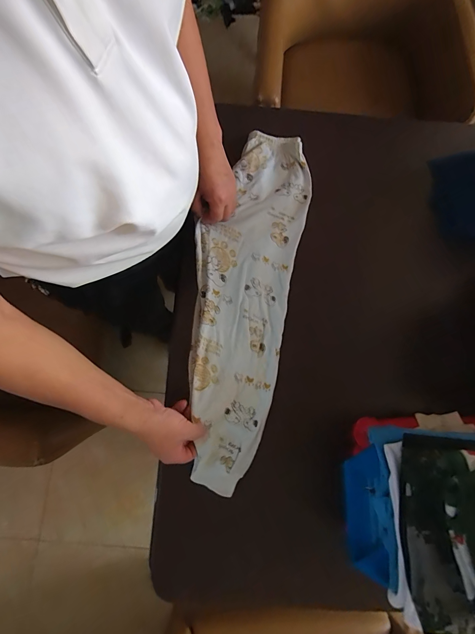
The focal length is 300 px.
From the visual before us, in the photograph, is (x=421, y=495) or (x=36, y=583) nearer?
(x=421, y=495)

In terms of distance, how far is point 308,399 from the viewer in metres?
0.84

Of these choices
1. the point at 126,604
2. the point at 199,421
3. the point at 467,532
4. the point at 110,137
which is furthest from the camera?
the point at 126,604

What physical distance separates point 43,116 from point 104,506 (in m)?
1.45

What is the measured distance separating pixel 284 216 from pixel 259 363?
12.33 inches

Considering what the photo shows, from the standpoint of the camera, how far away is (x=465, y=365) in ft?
2.15

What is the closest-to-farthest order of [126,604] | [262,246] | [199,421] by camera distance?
[199,421], [262,246], [126,604]

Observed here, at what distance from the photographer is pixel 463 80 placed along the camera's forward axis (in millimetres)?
948

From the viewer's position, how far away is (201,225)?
0.61 meters

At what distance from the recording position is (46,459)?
69.4cm

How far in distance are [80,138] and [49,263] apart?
186mm

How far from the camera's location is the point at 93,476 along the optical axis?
51.27 inches

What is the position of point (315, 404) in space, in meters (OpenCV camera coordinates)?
(0.212, 0.239, 0.827)

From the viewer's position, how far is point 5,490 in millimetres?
1335

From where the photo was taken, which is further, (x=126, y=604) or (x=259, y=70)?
(x=126, y=604)

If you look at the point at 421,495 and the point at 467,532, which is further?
the point at 421,495

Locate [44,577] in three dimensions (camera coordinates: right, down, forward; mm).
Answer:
(-768, 1033, 1208)

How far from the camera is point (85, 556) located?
1231 millimetres

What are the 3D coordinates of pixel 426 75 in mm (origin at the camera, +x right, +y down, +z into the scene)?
(652, -835, 1049)

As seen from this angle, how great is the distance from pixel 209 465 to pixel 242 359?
193mm

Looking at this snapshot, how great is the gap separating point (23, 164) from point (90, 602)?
1582 millimetres

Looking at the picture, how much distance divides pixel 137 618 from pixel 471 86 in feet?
7.01

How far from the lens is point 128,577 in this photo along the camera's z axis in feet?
3.96
